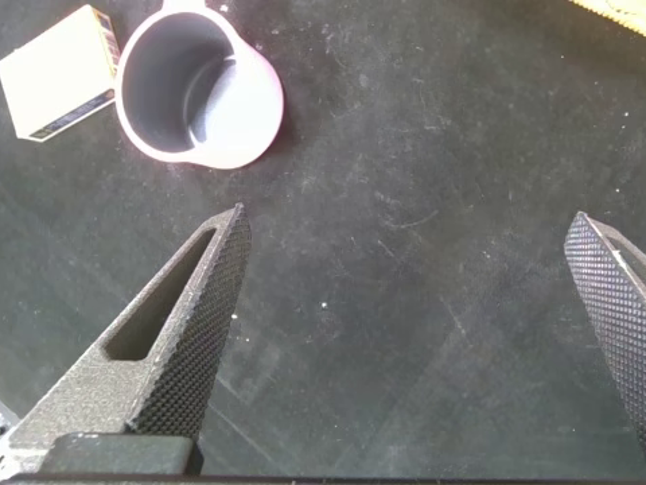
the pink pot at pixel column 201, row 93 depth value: 11.9 in.
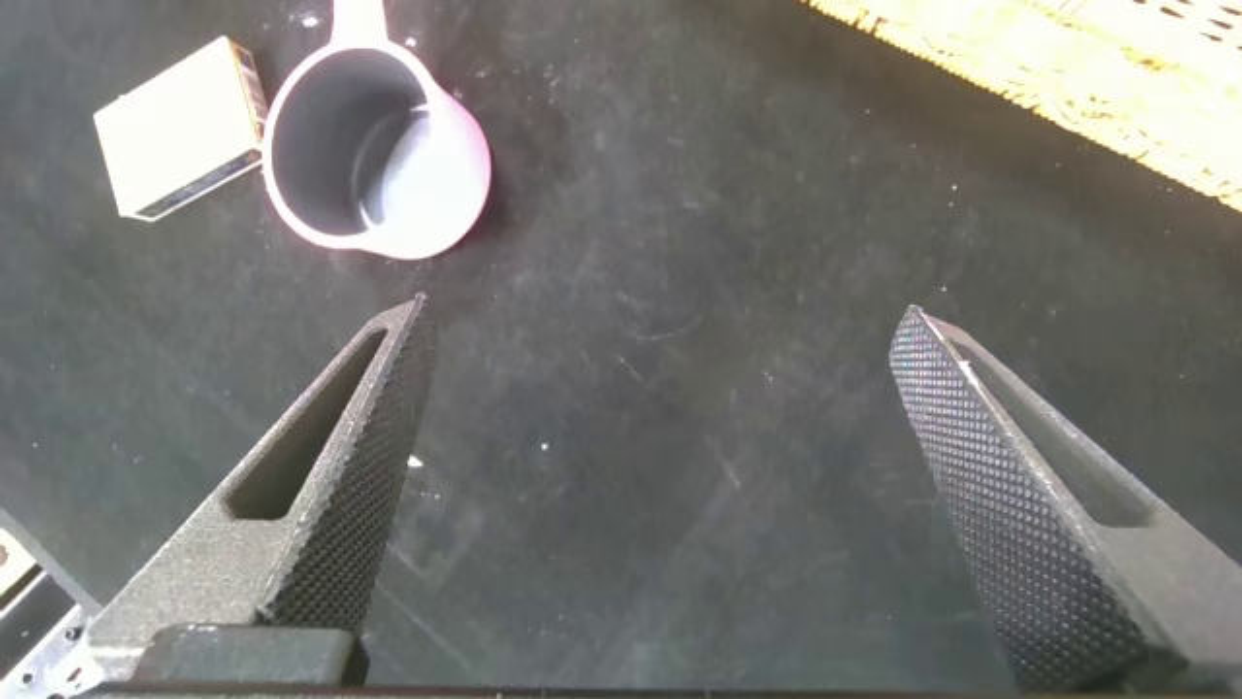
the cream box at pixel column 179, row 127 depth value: 13.1 in.
